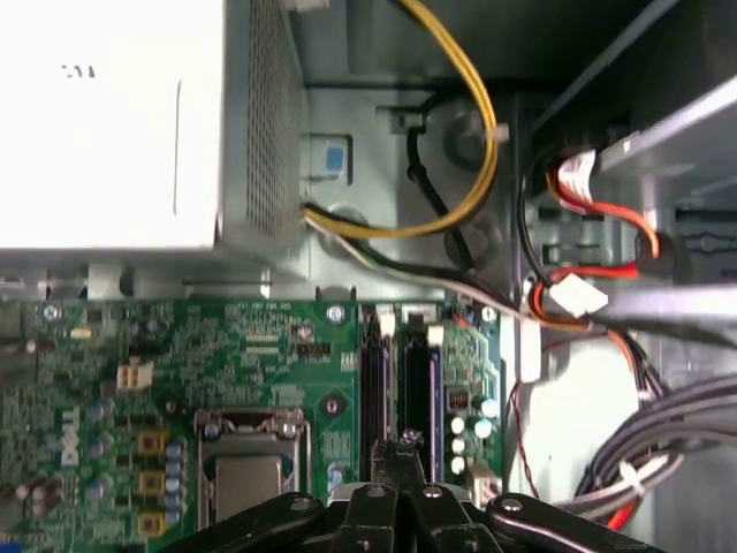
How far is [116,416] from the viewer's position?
0.211 metres

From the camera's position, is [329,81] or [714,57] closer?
[714,57]

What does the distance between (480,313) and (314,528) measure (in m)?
0.144

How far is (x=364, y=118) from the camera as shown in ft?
0.760

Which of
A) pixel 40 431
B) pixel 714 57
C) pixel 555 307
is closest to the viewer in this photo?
pixel 714 57

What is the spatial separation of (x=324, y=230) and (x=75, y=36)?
0.444ft

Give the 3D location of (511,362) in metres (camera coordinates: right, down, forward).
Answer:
(0.072, 0.039, 0.226)

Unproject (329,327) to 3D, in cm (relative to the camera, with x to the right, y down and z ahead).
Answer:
(-1.7, 2.1, 21.6)

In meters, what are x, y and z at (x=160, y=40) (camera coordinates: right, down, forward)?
(-0.035, -0.041, 0.076)

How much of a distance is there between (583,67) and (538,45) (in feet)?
0.105

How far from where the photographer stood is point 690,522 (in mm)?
235

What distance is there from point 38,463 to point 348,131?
0.707ft

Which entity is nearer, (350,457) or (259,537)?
(259,537)

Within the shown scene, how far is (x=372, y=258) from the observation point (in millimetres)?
209

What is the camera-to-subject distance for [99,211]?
0.075m

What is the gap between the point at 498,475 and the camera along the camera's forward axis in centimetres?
21.1

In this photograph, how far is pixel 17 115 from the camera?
0.245 ft

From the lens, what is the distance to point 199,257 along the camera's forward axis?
3.67 inches

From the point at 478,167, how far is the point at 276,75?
0.130 m

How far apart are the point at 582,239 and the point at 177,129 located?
204mm

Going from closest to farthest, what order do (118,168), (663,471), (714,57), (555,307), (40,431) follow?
1. (118,168)
2. (714,57)
3. (663,471)
4. (555,307)
5. (40,431)

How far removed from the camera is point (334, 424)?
0.701ft
